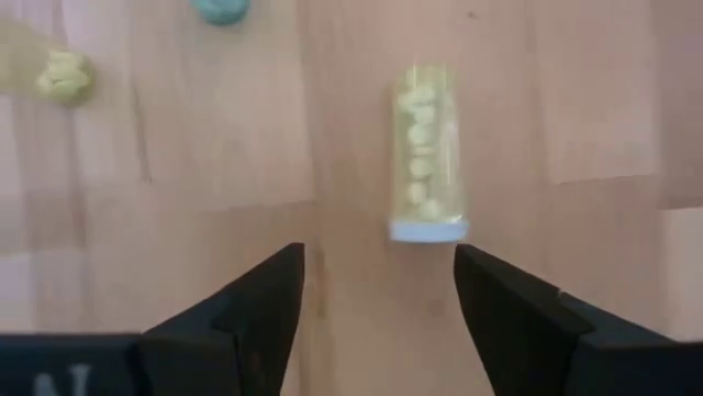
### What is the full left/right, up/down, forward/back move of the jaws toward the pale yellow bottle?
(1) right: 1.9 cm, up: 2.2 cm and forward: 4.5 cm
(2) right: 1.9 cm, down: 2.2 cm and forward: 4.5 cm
1

